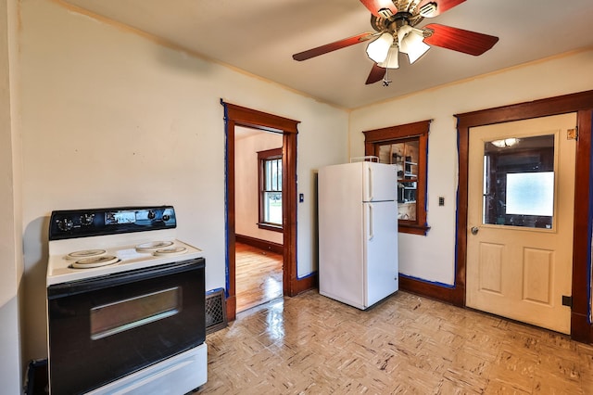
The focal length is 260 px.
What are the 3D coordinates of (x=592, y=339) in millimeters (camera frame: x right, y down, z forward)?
(2500, 1201, 2227)

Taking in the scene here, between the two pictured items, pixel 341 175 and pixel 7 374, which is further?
pixel 341 175

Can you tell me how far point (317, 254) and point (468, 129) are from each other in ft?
7.54

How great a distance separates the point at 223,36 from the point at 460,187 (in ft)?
9.15

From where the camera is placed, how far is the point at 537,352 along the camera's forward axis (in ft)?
6.95

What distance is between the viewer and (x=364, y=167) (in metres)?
2.79

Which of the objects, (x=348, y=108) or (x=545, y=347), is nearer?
(x=545, y=347)

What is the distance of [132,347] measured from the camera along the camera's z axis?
1443 millimetres

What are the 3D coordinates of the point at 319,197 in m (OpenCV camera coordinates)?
(0.28, 0.01, 3.30)

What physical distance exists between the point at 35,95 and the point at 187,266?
1.43m

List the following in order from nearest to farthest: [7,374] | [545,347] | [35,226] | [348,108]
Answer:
[7,374] < [35,226] < [545,347] < [348,108]

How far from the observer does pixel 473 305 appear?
285 cm

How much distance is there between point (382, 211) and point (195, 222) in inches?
77.6

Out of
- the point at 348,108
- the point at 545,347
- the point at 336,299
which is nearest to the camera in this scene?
the point at 545,347

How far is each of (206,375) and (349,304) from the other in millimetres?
1720

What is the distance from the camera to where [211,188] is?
2.47 m

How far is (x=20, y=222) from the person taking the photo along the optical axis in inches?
59.3

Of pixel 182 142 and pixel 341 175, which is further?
pixel 341 175

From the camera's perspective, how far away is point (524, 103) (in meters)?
2.52

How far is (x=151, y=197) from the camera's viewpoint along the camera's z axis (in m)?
2.11

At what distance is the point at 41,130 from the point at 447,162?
11.9 ft

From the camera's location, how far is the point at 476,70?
2662mm

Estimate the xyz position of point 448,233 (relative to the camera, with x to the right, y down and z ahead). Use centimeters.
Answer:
(175, 41, 302)
